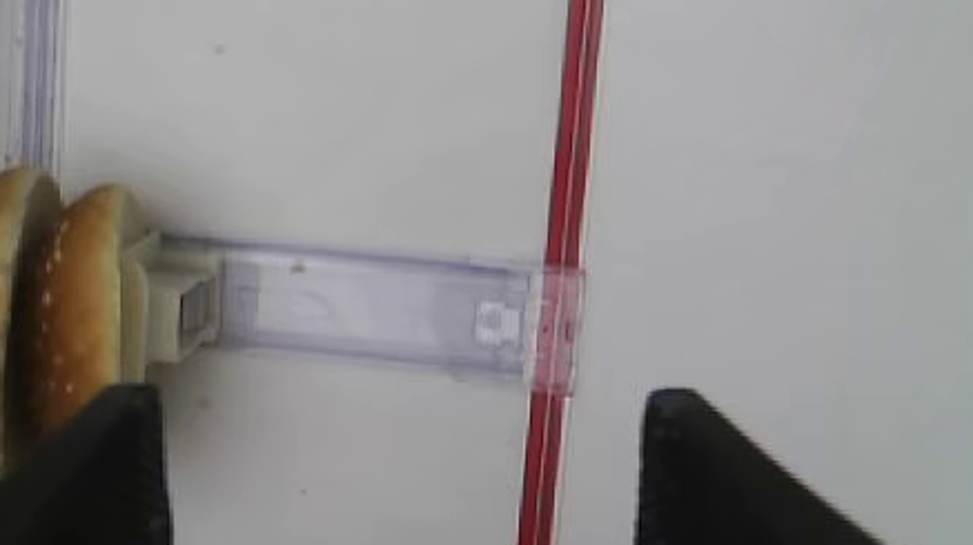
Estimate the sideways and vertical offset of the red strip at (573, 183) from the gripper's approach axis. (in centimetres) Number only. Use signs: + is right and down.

(5.2, 4.9)

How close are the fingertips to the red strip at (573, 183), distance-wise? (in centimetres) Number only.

21.5

